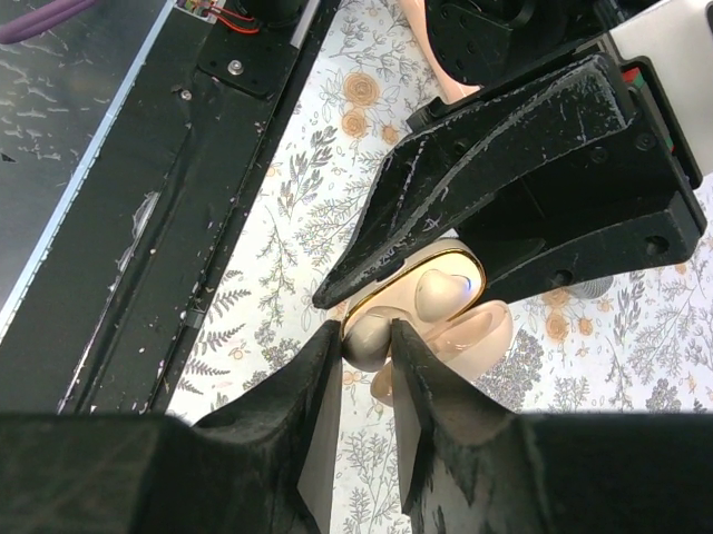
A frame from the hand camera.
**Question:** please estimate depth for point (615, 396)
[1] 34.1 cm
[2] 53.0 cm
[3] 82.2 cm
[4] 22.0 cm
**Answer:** 2

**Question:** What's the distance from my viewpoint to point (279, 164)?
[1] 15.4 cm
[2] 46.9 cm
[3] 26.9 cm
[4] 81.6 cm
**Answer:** 2

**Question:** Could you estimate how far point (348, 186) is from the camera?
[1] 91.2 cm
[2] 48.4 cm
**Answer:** 2

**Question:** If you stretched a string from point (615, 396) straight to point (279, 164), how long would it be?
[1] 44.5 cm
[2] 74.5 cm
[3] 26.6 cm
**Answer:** 1

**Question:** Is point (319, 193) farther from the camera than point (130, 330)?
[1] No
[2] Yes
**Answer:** 2

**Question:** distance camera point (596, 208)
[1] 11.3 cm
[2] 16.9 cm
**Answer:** 2

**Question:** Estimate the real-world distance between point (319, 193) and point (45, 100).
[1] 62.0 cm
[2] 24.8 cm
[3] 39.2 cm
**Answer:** 2

